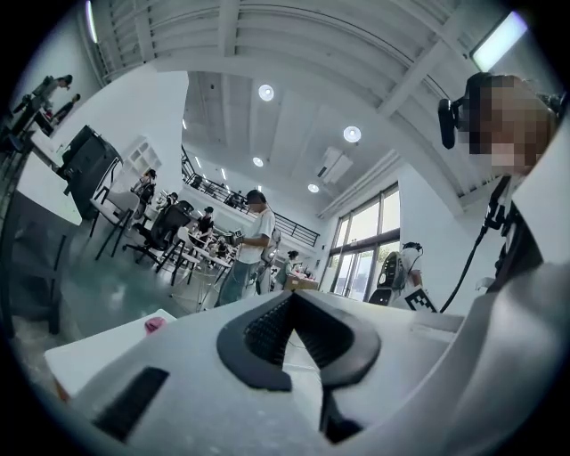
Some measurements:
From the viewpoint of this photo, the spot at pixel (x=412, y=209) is 2.27m away.
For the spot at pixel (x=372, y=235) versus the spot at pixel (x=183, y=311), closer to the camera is the spot at pixel (x=183, y=311).
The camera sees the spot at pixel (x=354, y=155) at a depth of 4.29m.
